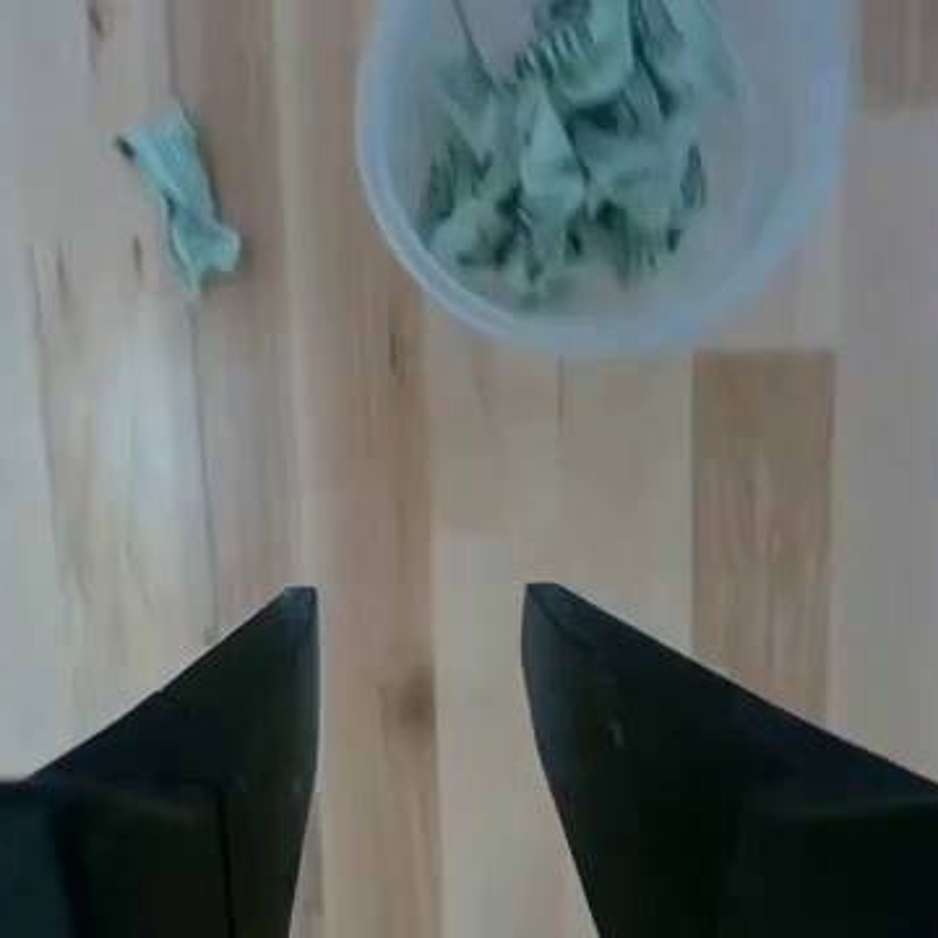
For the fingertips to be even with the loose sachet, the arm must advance 18.8 cm.
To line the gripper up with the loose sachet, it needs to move 6.6 cm left.
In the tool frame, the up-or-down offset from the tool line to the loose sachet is 5.1 cm up.
